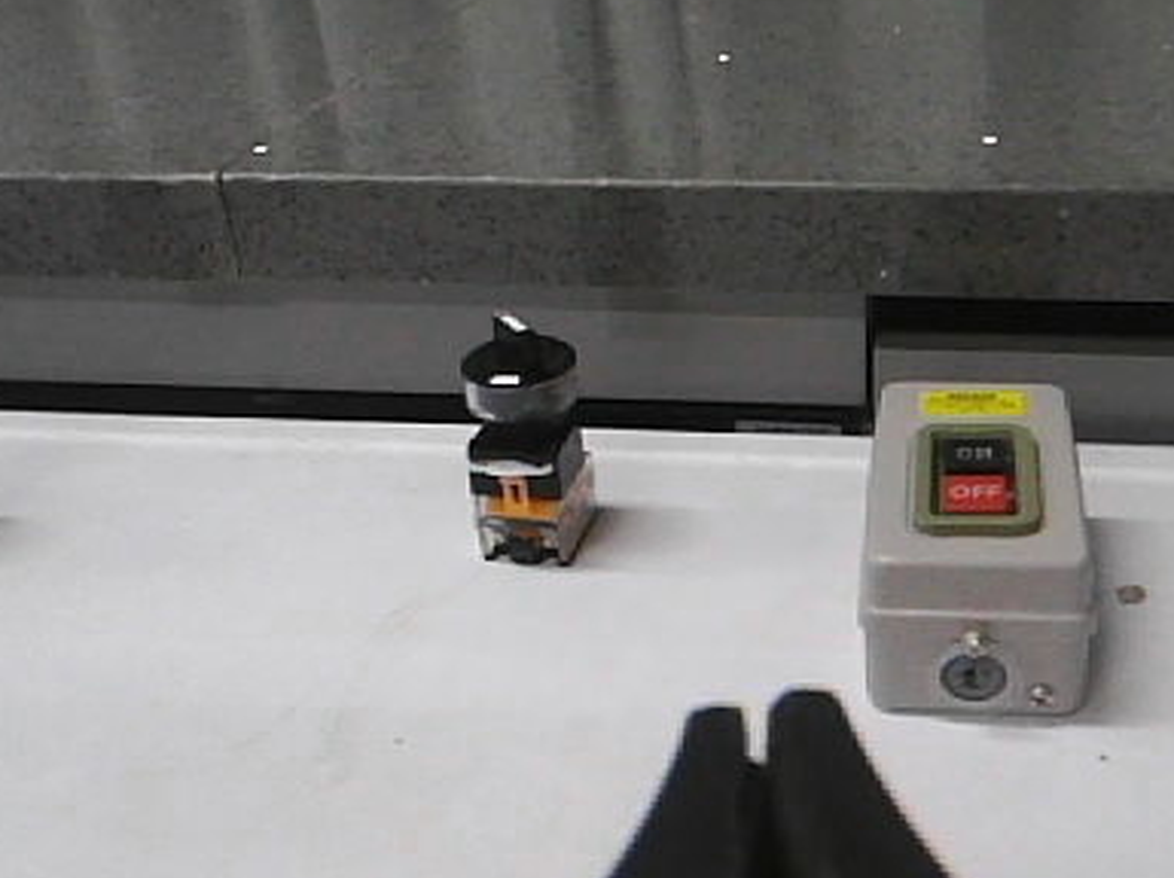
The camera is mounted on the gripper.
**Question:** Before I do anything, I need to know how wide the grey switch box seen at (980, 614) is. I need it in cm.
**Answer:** around 5.6 centimetres

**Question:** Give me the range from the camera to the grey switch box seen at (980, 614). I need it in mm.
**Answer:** around 376 millimetres

